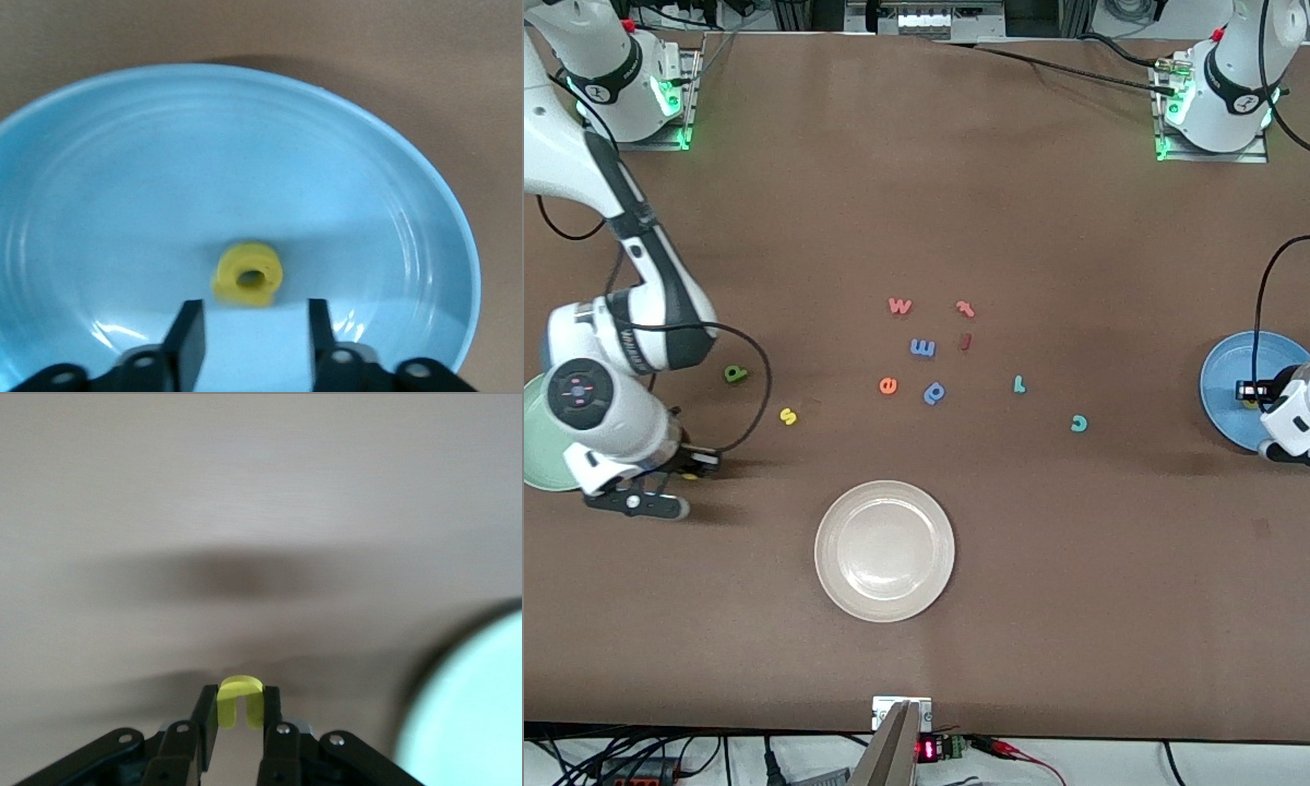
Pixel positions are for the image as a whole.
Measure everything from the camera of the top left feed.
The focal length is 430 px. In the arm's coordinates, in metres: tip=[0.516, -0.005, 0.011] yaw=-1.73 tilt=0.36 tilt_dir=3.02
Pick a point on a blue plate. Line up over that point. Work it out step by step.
Blue plate: at (58, 177)
Spot straight below the gripper: (257, 299)
Offset right in the image ≈ -0.064 m
Offset up in the image ≈ 0.061 m
Image right, in the arm's axes = (cos(yaw), sin(yaw)) = (cos(-1.73), sin(-1.73)) = (-0.159, -0.987)
Image up, in the arm's axes = (-sin(yaw), cos(yaw)) = (0.987, -0.159)
Move = offset right · image right + offset up · image up = -0.064 · (-0.159, -0.987) + 0.061 · (0.987, -0.159) = (0.070, 0.053) m
Goal = tip + move = (0.516, -0.005) + (0.070, 0.053) = (0.586, 0.048) m
Length of the move = √(0.070² + 0.053²) = 0.088 m
Already lined up (within 0.02 m)? 0.088 ≥ 0.02, so no
